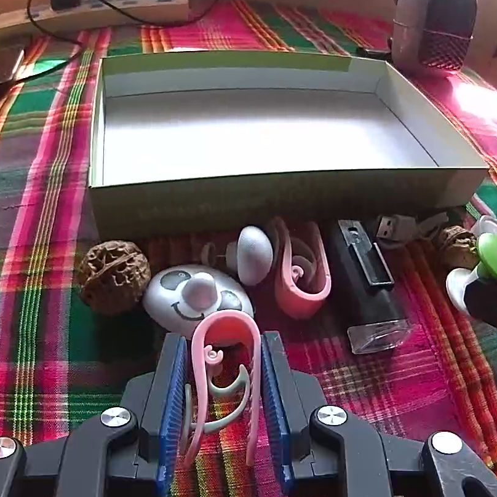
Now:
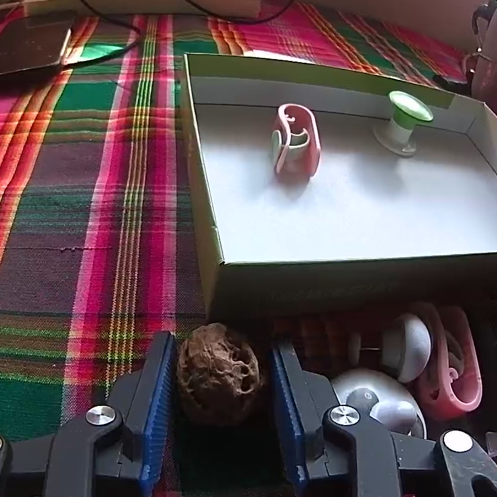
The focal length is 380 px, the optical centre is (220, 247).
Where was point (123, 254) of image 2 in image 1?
[46, 206]
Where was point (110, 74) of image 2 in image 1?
[53, 83]
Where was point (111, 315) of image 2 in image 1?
[33, 245]
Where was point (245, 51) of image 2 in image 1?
[166, 49]
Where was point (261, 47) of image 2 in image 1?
[182, 44]
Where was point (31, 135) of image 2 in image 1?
out of view
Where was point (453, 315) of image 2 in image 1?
[305, 226]
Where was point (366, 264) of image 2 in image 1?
[198, 181]
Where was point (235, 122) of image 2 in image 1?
[144, 106]
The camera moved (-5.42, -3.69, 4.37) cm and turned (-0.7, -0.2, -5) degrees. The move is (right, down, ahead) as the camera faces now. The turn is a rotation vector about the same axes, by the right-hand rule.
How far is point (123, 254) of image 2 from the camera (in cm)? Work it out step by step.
Match in image 1: (46, 206)
Lens distortion: too large to triangulate
Depth: about 15.2 cm
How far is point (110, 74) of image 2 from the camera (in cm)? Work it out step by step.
Match in image 1: (53, 83)
Lens distortion: too large to triangulate
Depth: about 24.3 cm
